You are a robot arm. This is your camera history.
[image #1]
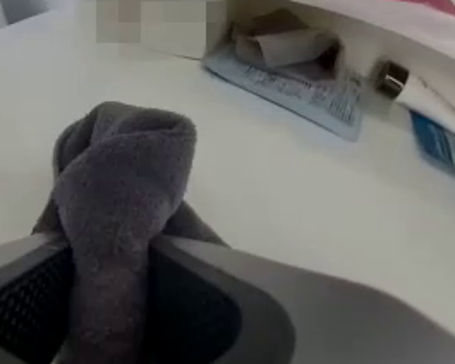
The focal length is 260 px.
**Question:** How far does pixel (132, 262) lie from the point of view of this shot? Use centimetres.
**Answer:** 9.0

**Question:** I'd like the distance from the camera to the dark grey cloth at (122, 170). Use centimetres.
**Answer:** 9.1

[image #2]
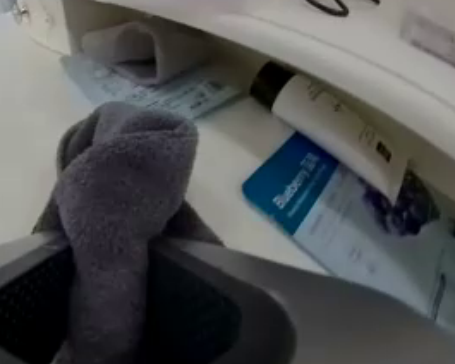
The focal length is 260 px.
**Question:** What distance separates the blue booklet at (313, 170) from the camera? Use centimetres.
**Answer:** 16.9

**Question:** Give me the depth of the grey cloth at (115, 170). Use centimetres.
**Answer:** 9.1

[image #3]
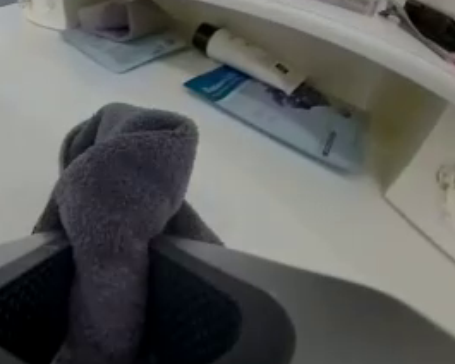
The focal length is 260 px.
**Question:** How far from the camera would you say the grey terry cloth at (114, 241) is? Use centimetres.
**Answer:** 8.3

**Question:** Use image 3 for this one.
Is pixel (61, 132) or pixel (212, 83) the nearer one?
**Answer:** pixel (61, 132)

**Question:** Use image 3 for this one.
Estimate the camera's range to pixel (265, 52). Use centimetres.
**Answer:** 25.1

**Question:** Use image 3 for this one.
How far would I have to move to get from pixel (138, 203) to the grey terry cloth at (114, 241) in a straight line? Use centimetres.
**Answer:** 1.5

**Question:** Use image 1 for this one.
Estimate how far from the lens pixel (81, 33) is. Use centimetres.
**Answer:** 25.1

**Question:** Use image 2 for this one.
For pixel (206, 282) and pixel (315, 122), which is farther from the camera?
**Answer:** pixel (315, 122)

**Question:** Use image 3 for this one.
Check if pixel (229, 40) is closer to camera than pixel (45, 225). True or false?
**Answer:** False.

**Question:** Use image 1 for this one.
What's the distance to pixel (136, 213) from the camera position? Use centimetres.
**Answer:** 9.2

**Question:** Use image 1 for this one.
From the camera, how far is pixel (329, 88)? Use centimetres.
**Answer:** 23.7

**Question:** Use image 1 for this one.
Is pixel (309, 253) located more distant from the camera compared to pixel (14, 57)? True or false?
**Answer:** False.

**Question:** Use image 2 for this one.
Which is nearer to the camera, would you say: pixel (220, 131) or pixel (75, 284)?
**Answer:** pixel (75, 284)

